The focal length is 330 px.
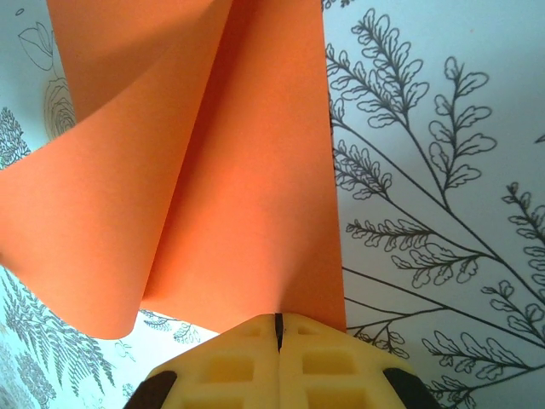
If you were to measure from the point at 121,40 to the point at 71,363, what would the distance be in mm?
197

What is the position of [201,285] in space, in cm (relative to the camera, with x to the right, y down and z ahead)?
(-2.3, 2.6, 10.5)

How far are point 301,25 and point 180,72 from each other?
28mm

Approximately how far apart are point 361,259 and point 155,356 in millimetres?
111

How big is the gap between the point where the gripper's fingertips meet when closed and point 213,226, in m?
0.04

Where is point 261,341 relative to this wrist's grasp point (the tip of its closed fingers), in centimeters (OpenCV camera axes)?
(-0.4, -0.5, -2.0)

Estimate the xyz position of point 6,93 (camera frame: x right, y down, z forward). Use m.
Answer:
(-0.127, -0.052, 0.155)

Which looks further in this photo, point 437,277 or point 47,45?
point 47,45

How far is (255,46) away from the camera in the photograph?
7.5 cm

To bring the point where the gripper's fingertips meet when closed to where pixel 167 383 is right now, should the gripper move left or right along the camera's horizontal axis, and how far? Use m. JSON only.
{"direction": "left", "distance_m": 0.020}

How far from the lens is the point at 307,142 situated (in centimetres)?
7.5

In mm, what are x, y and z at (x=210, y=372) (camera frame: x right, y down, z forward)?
(-13, 34, 67)

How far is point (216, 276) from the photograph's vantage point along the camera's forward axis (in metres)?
0.10

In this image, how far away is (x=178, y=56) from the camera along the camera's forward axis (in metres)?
0.07

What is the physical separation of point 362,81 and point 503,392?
68 millimetres

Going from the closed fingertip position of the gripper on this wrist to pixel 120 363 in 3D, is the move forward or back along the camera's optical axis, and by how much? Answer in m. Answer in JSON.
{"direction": "forward", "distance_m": 0.070}

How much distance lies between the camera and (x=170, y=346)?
13.2cm

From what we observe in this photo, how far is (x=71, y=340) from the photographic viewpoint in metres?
0.19

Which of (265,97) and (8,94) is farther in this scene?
(8,94)

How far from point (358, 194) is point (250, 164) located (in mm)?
28

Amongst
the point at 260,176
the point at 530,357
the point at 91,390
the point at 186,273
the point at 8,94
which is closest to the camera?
the point at 530,357

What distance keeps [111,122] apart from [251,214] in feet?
0.13

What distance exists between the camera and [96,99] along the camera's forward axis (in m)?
0.11

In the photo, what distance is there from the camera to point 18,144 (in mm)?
163

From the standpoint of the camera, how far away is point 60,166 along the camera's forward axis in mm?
76

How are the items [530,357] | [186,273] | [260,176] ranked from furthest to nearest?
[186,273]
[260,176]
[530,357]

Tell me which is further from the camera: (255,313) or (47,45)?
(47,45)
